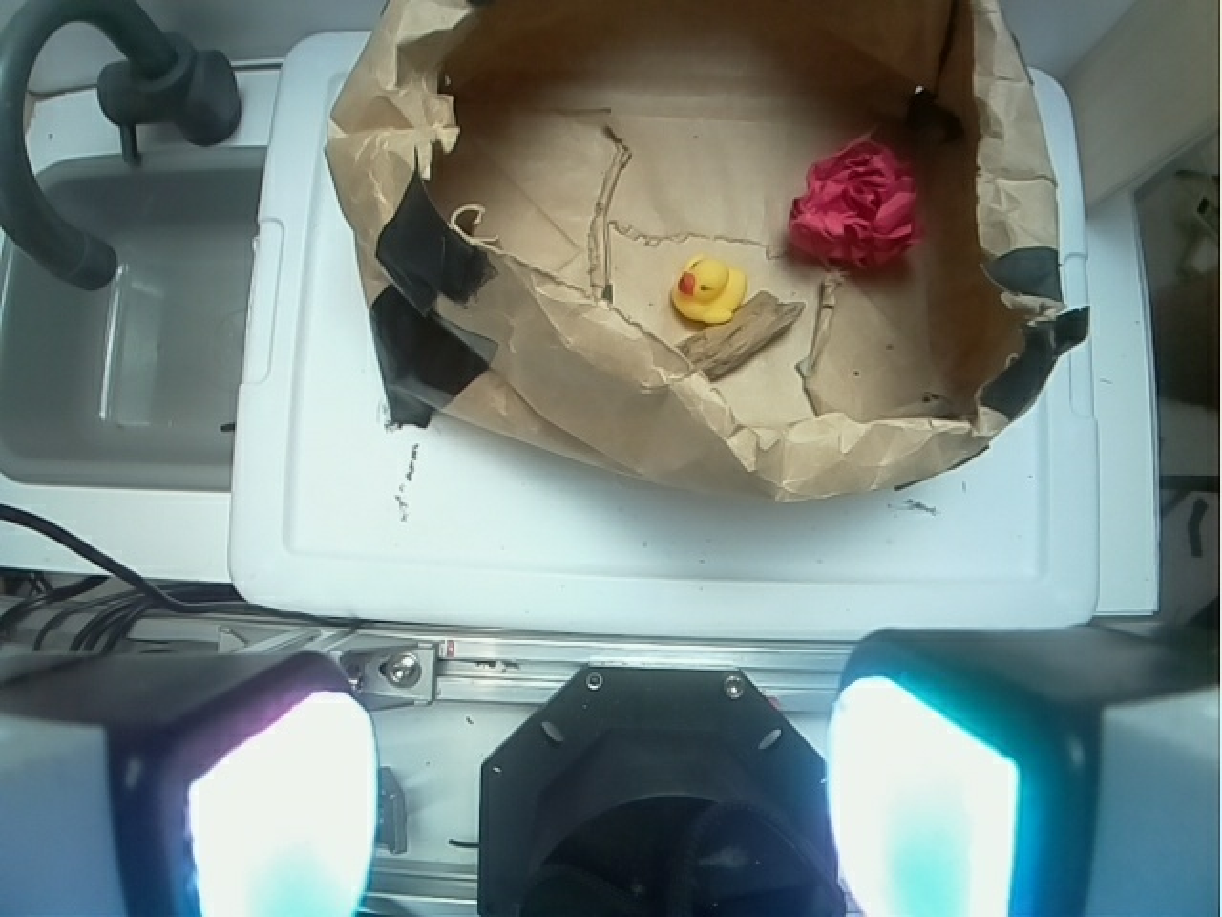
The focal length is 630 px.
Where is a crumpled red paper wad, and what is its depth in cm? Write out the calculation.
Location: (856, 205)
Endpoints: (854, 140), (854, 270)
Size in the image = 270 − 140 = 130 px
True size ≈ 5.6 cm
Depth = focal length × true size ÷ size in the image = 630 × 5.6 ÷ 130 = 27.1 cm
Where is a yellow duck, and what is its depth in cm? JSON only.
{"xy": [707, 289], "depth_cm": 27.8}
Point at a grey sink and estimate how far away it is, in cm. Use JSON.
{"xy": [136, 325], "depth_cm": 31.3}
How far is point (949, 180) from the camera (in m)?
0.277
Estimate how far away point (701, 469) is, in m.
0.211
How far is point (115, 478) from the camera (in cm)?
30.2
